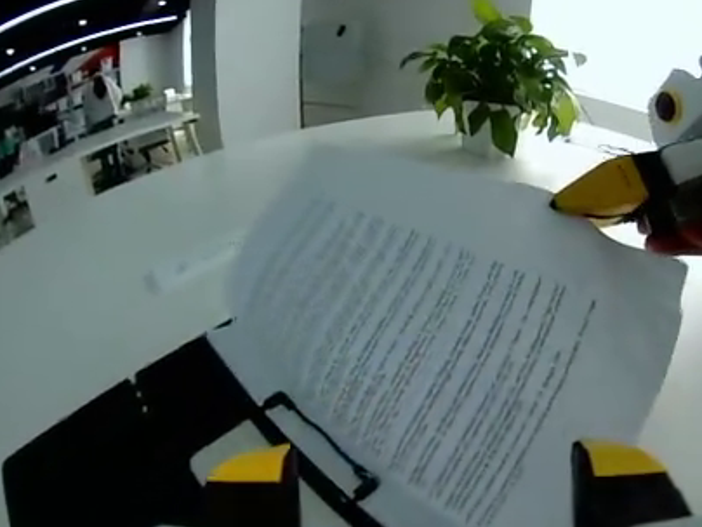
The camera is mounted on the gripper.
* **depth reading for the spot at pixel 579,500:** 0.07 m
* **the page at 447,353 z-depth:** 0.17 m
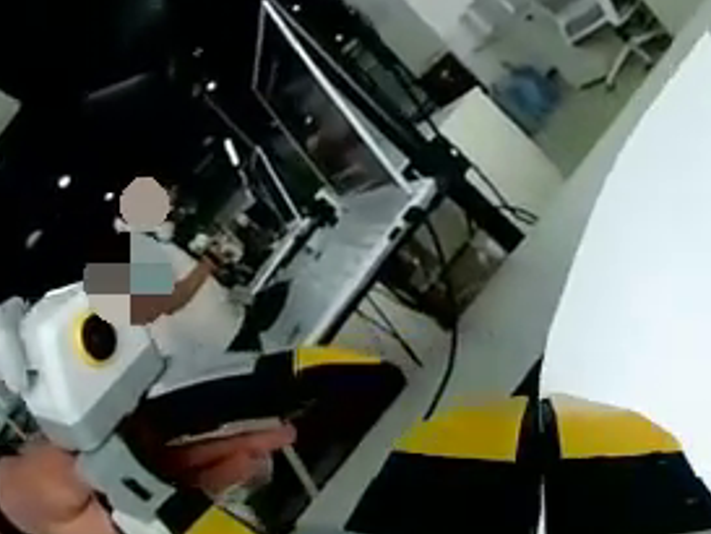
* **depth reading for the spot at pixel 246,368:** 0.28 m
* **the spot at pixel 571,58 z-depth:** 3.20 m
